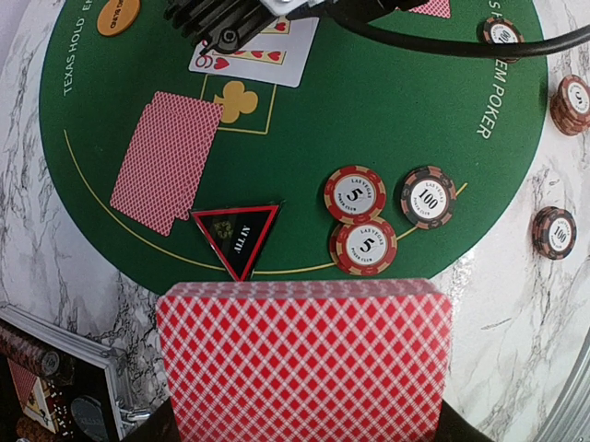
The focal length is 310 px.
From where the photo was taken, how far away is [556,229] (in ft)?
0.598

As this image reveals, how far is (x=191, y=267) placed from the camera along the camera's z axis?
0.723ft

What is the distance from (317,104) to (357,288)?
17.1 centimetres

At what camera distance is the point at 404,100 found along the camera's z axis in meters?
0.197

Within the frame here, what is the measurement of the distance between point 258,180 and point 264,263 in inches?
2.27

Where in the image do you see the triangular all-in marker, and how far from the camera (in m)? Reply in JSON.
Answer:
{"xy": [235, 238], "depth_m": 0.205}

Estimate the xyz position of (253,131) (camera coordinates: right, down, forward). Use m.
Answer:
(-0.033, -0.067, 0.208)

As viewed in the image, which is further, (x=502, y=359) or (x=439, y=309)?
(x=502, y=359)

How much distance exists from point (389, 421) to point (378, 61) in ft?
0.707

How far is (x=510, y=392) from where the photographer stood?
0.686ft

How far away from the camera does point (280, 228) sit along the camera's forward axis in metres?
0.212

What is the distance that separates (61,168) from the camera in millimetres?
226

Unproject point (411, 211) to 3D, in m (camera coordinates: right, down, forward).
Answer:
(0.073, -0.011, 0.196)

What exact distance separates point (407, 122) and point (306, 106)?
7.1 cm

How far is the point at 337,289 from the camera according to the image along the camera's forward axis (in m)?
0.062

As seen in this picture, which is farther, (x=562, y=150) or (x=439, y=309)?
(x=562, y=150)

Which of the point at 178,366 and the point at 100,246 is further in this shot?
the point at 100,246

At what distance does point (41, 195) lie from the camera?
0.763 feet
